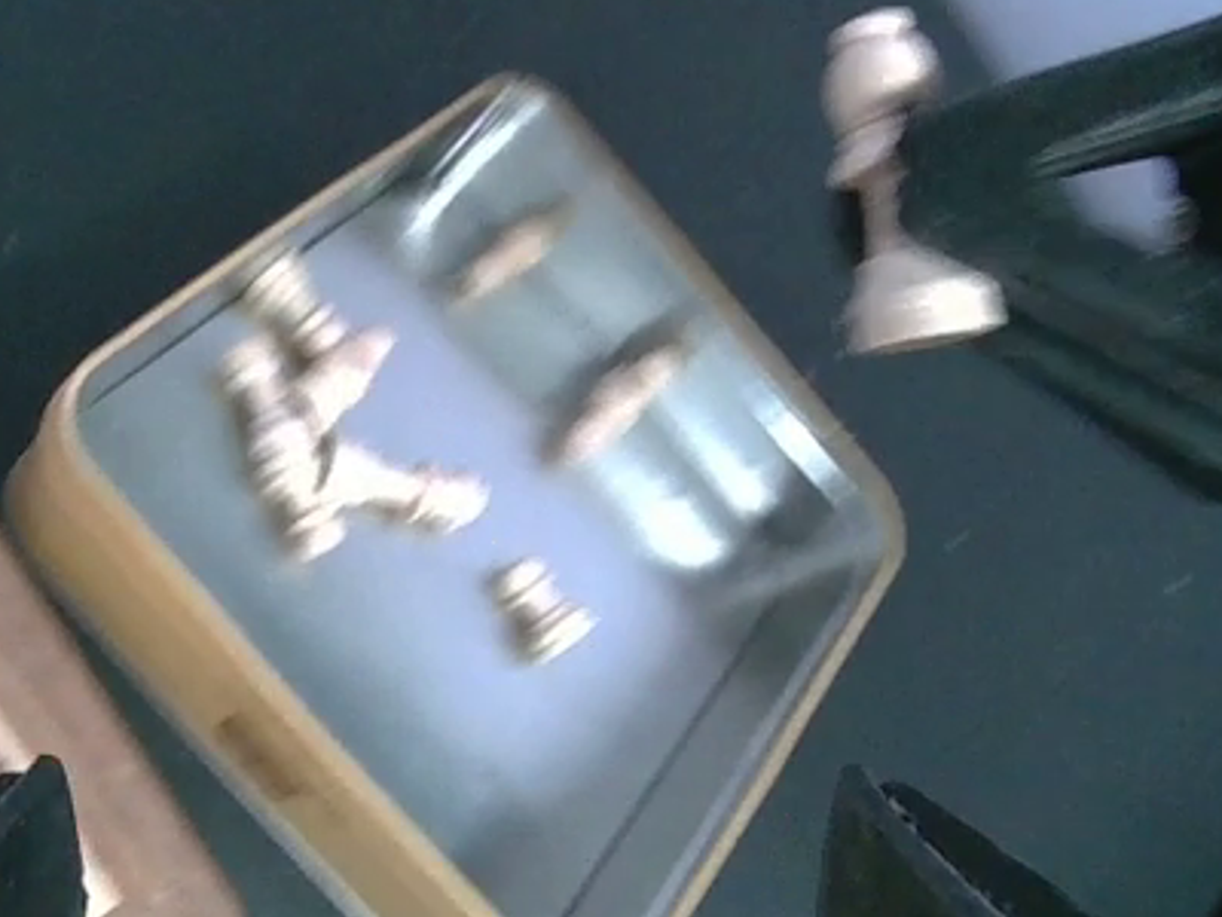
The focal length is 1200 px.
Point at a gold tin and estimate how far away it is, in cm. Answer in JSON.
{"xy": [380, 912], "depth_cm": 28.1}
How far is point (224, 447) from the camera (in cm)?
31.5
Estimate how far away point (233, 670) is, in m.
0.25
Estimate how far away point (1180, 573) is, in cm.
51.3
